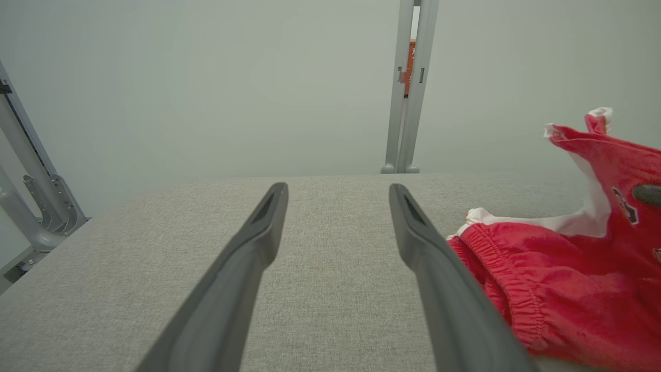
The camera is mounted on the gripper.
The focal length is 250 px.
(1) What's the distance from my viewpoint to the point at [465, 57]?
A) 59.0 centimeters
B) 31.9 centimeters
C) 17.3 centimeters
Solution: A)
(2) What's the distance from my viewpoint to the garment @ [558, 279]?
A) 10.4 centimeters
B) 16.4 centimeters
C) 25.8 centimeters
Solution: B)
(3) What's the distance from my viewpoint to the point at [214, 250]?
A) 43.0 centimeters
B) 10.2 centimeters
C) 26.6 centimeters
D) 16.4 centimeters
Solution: C)
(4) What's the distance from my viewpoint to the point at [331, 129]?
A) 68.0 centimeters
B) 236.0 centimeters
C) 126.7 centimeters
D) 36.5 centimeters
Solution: A)
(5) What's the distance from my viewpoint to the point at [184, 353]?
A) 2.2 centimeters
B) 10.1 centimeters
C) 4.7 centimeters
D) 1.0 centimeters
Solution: C)
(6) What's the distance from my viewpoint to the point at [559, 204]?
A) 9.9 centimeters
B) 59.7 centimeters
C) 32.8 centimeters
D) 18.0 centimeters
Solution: C)
